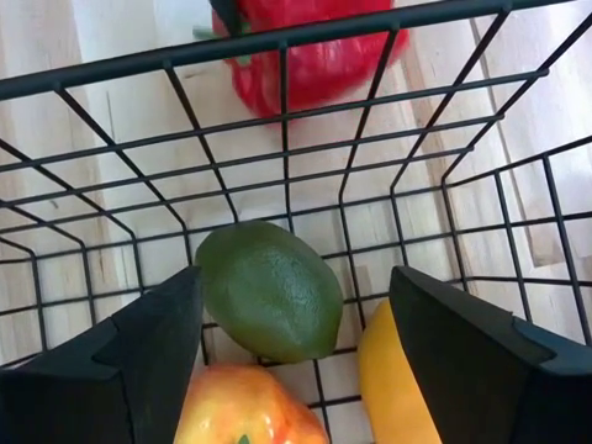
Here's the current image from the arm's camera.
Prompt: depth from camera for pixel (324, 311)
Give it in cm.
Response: 17.1 cm

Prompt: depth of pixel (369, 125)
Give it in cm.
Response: 22.3 cm

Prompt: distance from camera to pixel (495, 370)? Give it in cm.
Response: 6.9 cm

